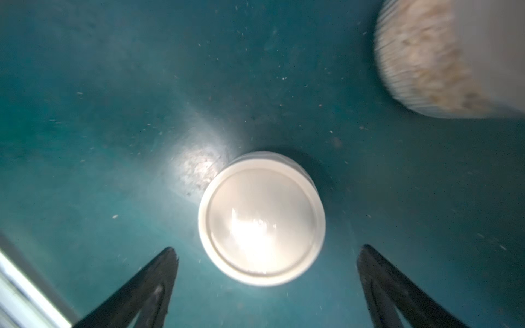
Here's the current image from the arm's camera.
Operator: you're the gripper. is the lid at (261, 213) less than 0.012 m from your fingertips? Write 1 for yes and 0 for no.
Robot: 0
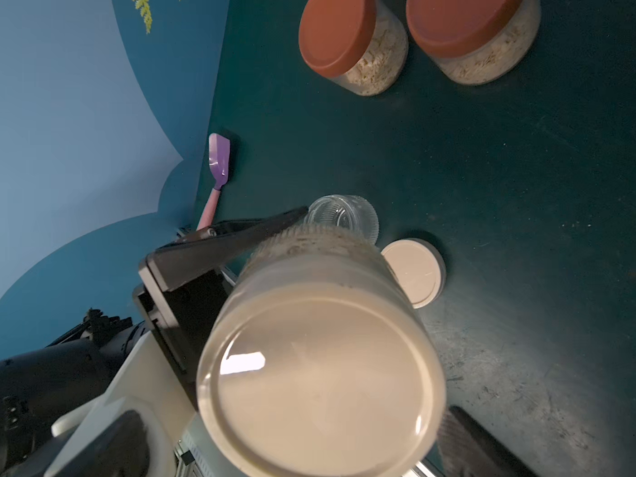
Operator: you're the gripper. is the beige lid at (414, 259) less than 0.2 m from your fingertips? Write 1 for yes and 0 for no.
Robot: 0
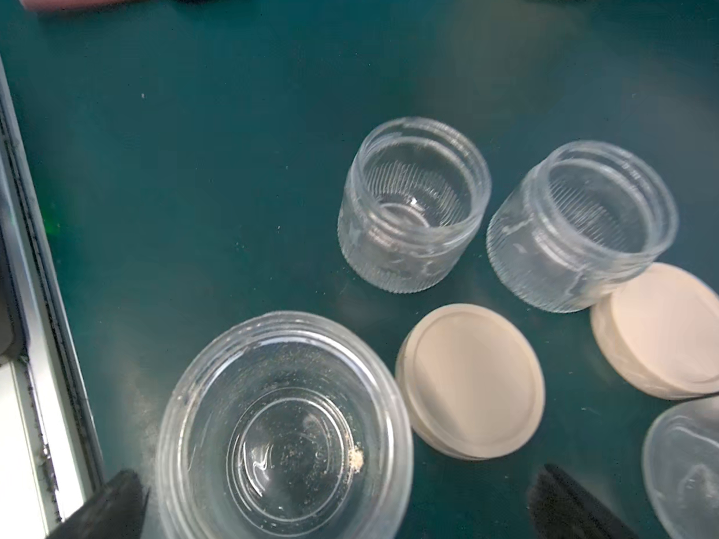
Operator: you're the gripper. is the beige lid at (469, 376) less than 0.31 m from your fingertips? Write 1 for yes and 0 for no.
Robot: 1
